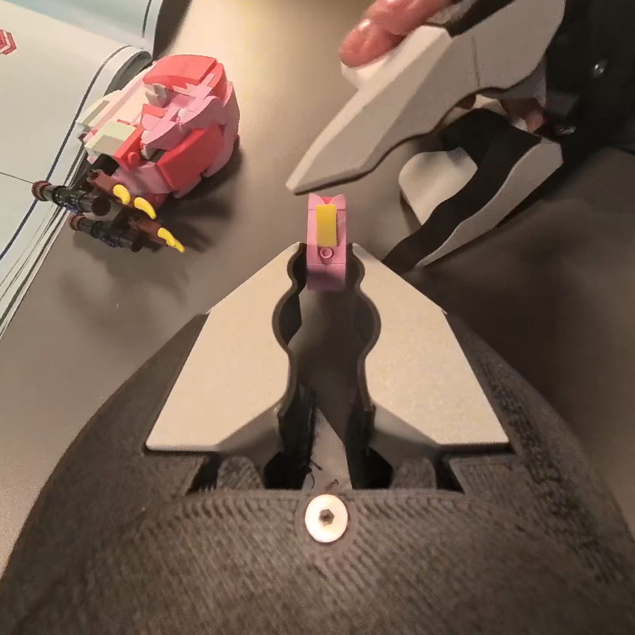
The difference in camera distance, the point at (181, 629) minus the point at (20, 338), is -0.096 m.
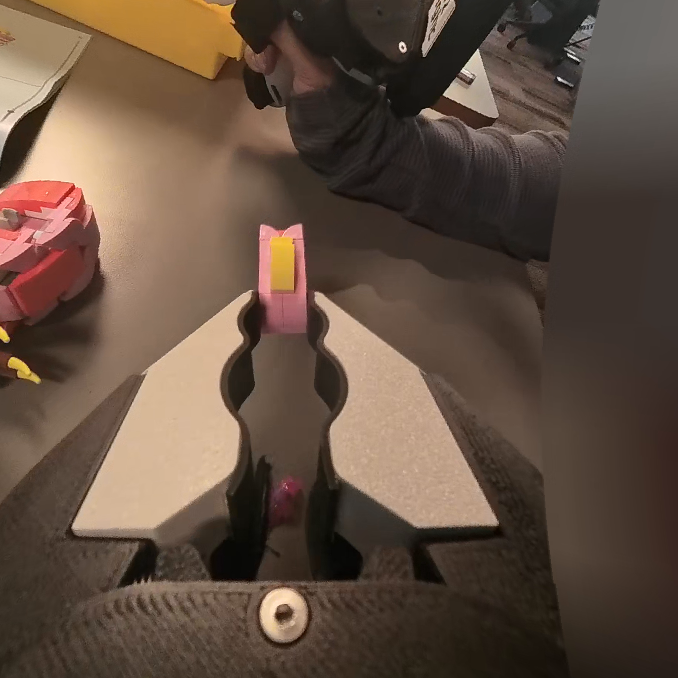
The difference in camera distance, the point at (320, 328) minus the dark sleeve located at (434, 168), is -0.182 m.
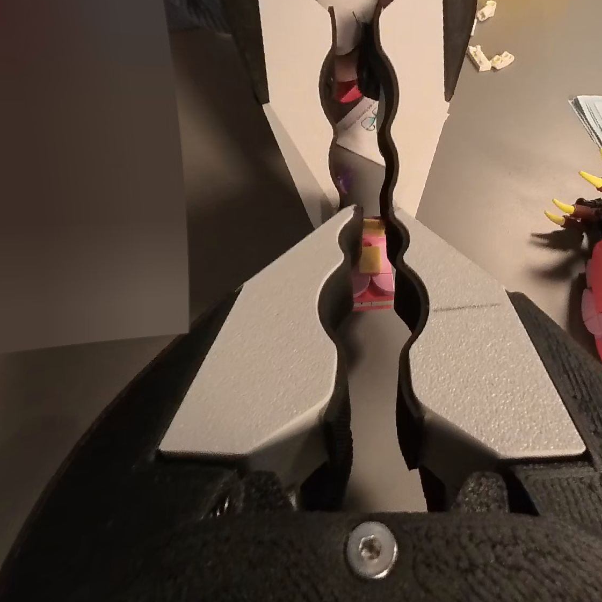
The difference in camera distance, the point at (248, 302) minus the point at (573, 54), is -0.150 m.
